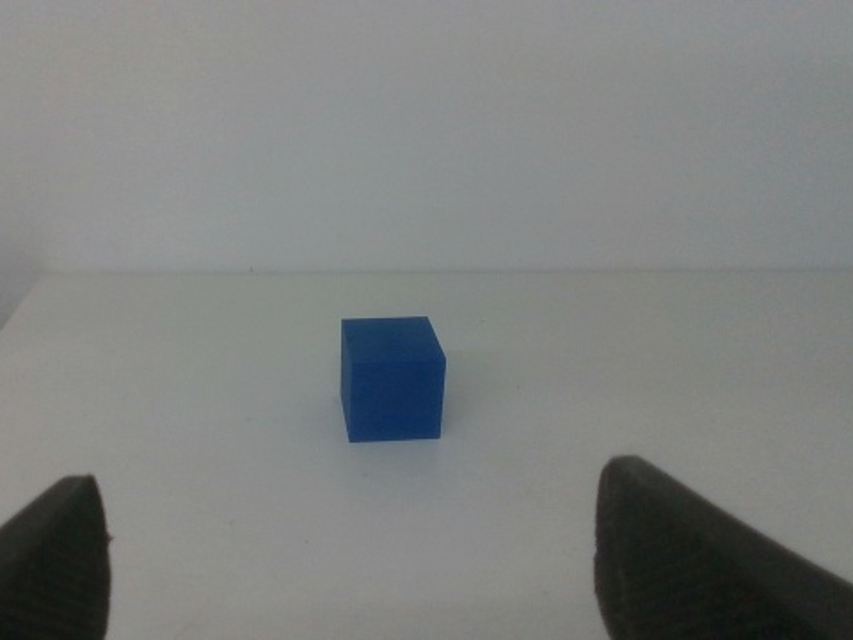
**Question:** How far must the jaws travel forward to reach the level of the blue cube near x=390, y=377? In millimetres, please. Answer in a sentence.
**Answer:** The axial distance from the jaws to the blue cube near x=390, y=377 is 275 mm.

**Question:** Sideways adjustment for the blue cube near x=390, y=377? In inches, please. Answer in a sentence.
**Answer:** The lateral move that lines the hand up with the blue cube near x=390, y=377 is 1.0 in to the right.

